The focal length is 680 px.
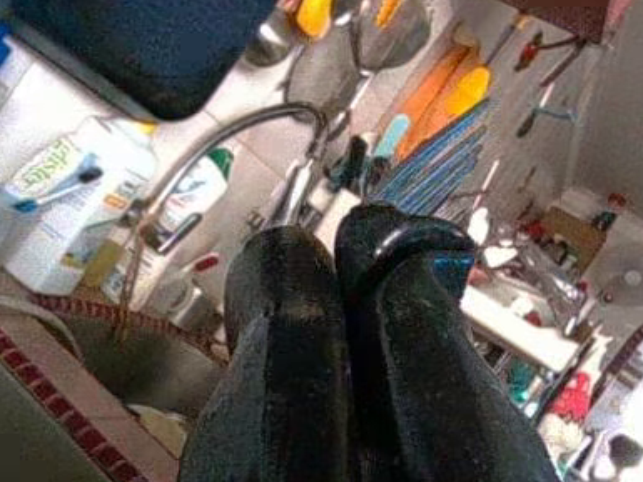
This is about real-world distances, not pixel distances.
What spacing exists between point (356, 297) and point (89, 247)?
2.190ft

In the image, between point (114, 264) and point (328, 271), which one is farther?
point (114, 264)

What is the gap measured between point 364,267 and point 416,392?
0.02 meters

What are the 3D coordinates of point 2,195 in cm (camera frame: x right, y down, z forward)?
(-28.8, -4.1, 59.5)

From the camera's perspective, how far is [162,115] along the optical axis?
2.294 feet

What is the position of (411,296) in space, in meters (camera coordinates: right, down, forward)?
(0.010, 0.007, 0.080)

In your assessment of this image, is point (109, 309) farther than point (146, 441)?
Yes

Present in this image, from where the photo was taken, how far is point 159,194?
0.84 m

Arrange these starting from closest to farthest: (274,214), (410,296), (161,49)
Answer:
(410,296), (161,49), (274,214)

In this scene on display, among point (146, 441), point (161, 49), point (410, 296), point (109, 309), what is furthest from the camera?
point (109, 309)

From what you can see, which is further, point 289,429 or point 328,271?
point 328,271

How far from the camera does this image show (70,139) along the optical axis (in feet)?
2.11

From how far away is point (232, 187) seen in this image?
1.00 meters

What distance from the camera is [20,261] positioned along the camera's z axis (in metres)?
0.66

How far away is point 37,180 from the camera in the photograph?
1.983ft

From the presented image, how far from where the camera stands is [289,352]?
0.07m

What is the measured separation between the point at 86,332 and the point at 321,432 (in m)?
0.76

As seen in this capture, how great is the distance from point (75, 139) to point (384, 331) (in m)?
0.63

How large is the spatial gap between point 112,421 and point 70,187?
234 mm

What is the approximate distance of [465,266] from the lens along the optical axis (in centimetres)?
9.8

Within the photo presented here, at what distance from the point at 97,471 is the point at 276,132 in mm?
642

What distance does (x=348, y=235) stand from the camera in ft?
0.30

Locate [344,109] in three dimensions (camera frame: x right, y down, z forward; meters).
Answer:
(0.039, -0.230, 1.183)
